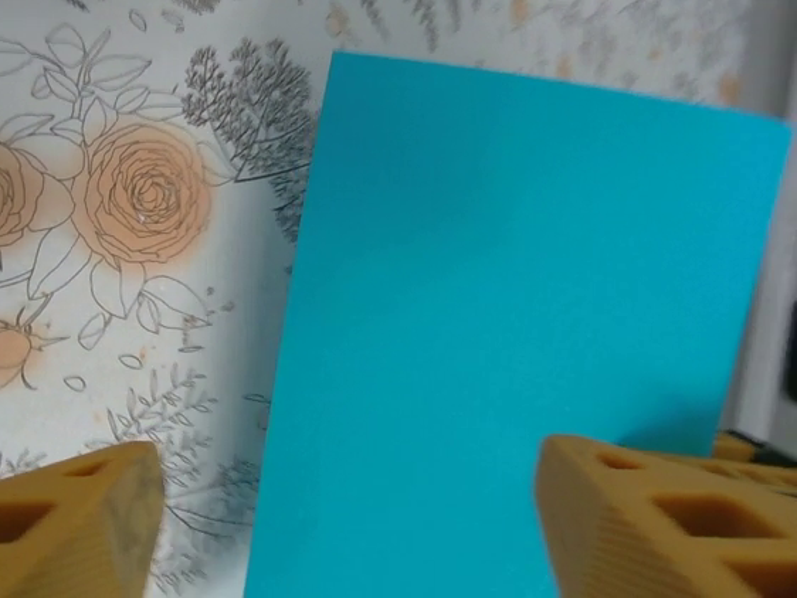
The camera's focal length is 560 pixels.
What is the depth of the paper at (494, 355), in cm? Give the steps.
Physical size ~ 13.5 cm
Opposite edges: (286, 319), (724, 395)
Size in pixels = sqrt((724 - 286)**2 + (395 - 319)**2) = 445 px
Distance from the camera = focal length * physical size / size in pixels = 560 * 13.5 / 445 = 17.0 cm
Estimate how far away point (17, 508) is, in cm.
7.2
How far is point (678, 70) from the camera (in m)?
0.449
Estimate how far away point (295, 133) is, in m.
0.189
